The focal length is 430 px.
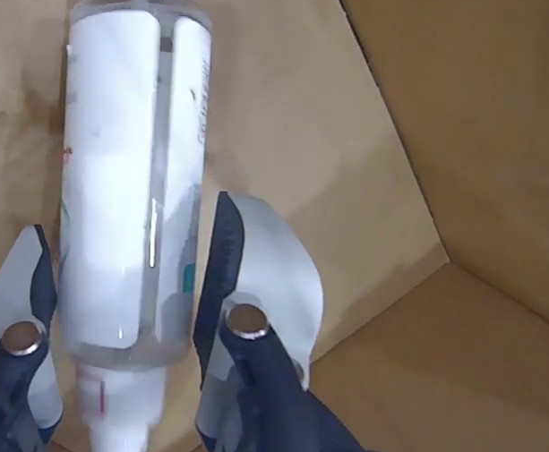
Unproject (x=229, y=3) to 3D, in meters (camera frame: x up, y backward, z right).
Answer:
(0.078, -0.151, -0.015)

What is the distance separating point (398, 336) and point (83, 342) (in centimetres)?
19.2

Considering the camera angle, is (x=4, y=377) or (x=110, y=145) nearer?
(x=4, y=377)

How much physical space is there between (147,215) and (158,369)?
0.136ft

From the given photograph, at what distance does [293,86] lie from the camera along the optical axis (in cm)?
17.8

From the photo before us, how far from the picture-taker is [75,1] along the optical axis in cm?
12.3

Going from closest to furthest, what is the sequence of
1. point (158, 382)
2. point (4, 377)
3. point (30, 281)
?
1. point (4, 377)
2. point (30, 281)
3. point (158, 382)

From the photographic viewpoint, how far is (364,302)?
261 mm

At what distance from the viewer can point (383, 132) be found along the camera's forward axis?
20.9 centimetres

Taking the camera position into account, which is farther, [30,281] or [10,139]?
[10,139]

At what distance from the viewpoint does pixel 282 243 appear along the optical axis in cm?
10.6

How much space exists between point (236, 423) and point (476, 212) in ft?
0.508

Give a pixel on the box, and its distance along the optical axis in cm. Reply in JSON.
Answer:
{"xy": [483, 6], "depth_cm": 11.7}

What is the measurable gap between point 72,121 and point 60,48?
3.9 cm

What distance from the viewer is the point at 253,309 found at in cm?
9.2

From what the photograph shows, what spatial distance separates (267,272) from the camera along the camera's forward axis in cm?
10.0

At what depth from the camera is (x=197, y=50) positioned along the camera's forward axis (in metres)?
0.113

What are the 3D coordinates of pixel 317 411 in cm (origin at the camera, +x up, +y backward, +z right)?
(-3.5, -8.6, 0.7)
